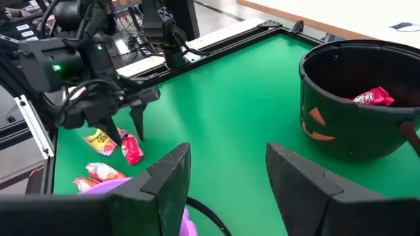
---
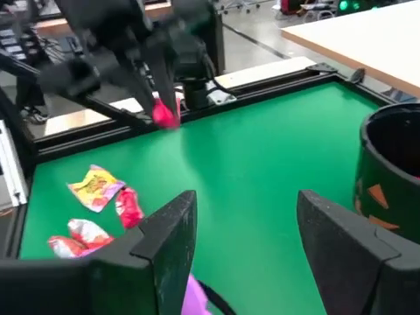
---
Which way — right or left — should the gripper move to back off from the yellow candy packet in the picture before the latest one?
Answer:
Right
